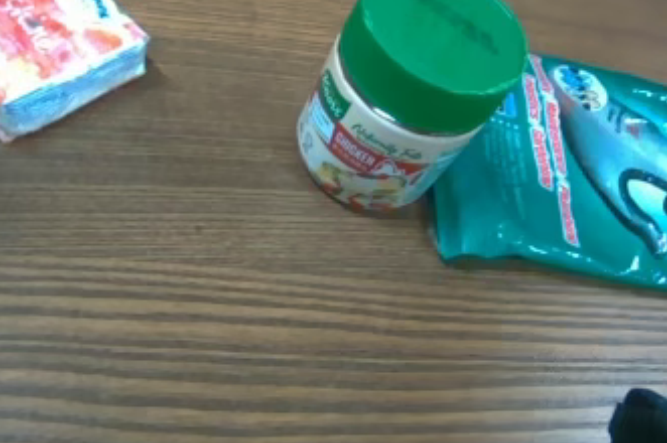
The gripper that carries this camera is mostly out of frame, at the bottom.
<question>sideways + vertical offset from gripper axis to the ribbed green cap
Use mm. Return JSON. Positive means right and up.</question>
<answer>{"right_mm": 56, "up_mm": 20}</answer>
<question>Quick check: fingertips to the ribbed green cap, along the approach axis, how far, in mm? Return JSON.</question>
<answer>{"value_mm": 160}</answer>
